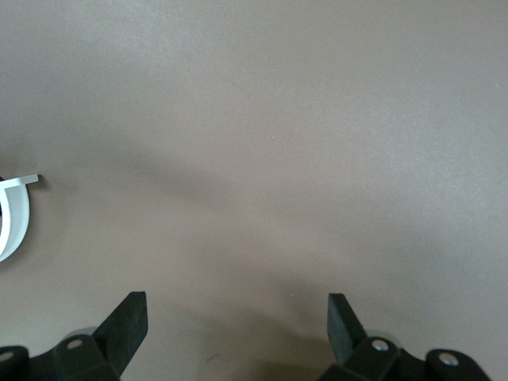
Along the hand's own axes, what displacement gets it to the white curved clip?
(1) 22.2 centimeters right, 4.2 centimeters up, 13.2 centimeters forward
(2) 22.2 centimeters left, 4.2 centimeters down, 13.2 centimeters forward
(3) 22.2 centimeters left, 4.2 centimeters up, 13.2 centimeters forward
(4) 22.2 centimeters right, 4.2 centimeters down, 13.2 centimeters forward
3
